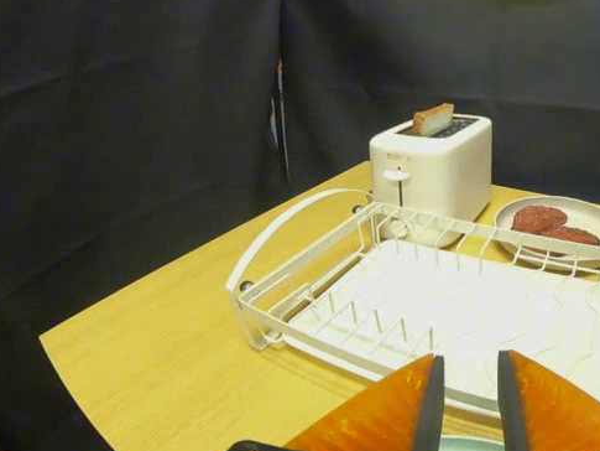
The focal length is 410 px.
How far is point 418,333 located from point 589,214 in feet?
1.301

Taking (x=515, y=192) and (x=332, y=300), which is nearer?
(x=332, y=300)

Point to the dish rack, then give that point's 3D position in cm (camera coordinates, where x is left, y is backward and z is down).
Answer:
(479, 314), at (-19.0, -40.6, 11.6)

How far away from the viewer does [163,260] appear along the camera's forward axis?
0.992m

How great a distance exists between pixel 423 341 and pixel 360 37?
0.785 metres

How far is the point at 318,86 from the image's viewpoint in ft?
3.214

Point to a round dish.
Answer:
(561, 223)

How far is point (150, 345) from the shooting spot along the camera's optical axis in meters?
0.459

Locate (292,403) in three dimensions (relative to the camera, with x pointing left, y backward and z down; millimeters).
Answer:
(23, -349, 185)

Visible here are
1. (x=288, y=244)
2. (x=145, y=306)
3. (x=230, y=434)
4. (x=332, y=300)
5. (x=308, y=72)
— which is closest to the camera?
(x=230, y=434)

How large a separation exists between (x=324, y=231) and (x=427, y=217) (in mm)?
203

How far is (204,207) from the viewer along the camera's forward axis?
3.361ft

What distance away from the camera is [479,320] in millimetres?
397

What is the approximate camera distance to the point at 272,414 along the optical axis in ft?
1.112

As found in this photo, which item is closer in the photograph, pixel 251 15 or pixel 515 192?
pixel 515 192

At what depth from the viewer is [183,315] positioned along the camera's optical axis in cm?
51.5

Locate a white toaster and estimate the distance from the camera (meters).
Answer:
(431, 164), 0.475 meters

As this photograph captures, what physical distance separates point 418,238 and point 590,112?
0.478 meters

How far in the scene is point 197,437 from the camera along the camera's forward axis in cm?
31.9

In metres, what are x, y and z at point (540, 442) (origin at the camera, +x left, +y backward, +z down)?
(-0.050, -0.073, 0.064)
